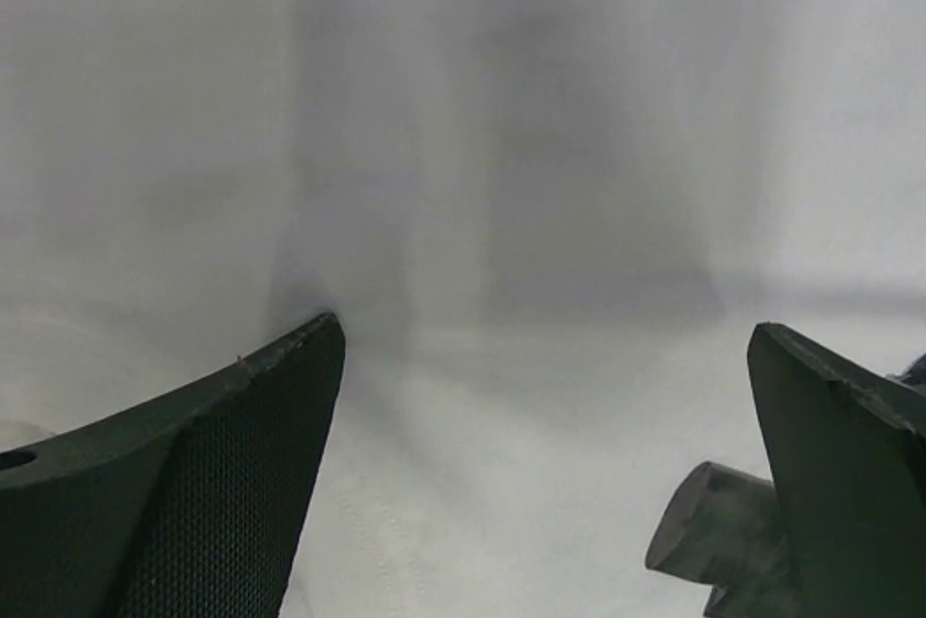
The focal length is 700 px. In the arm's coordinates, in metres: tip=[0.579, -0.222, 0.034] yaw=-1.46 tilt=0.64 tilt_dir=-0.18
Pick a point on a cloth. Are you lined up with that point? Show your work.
Cloth: at (562, 98)
Going straight down, the gripper lands at: (542, 312)
Gap right in the picture ≈ 0.004 m
Gap up in the picture ≈ 0.048 m
Picture right, in the arm's axes = (cos(yaw), sin(yaw)) = (cos(-1.46), sin(-1.46)) = (0.111, -0.994)
Picture up, in the arm's axes = (-sin(yaw), cos(yaw)) = (0.994, 0.111)
Move = gap right × picture right + gap up × picture up = 0.004 × (0.111, -0.994) + 0.048 × (0.994, 0.111) = (0.048, 0.001) m
New position = tip + move = (0.579, -0.222) + (0.048, 0.001) = (0.627, -0.221) m
Distance to move = √(0.048² + 0.001²) = 0.048 m
Lined up (within 0.02 m)? 0.048 ≥ 0.02, so no
